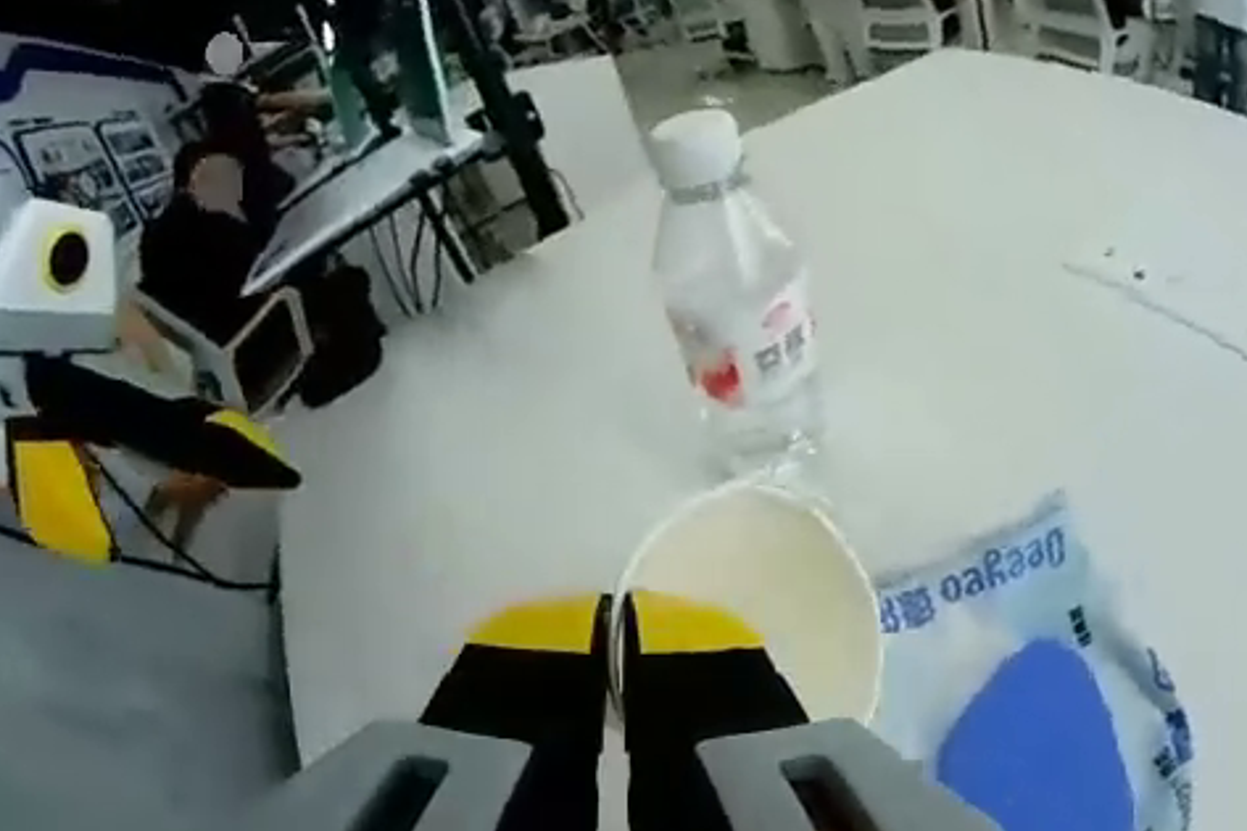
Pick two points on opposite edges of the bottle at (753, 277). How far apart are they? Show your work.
Physical size ≈ 5.6 cm
Edge pixels: (666, 310), (802, 260)
Size in the image = sqrt((802 - 666)^2 + (310 - 260)^2) = 145 px
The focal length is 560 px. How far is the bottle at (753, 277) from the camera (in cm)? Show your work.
Depth = focal length * physical size / size in the image = 560 * 5.6 / 145 = 21.6 cm
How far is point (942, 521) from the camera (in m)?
0.213
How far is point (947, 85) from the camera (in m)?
0.630
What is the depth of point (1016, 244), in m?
0.334
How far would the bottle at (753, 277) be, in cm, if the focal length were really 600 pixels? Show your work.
Depth = focal length * physical size / size in the image = 600 * 5.6 / 145 = 23.2 cm
